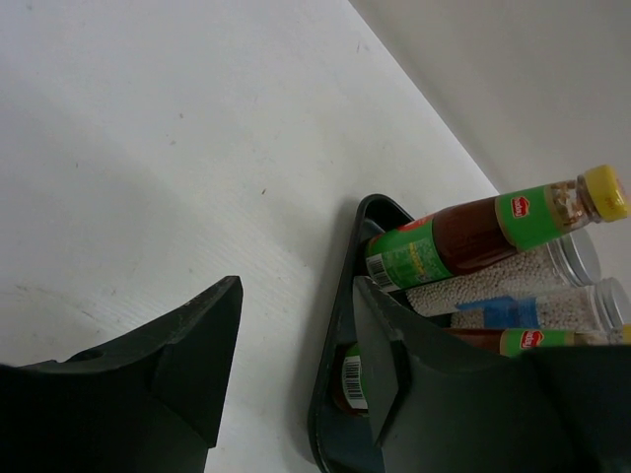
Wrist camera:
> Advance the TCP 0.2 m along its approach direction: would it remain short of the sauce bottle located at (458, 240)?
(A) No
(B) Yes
A
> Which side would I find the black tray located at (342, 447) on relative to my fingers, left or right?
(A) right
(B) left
A
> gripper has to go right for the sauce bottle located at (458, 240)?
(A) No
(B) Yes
B
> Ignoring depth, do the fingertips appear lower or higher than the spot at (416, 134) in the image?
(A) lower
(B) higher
A
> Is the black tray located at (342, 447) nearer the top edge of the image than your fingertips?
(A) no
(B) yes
A
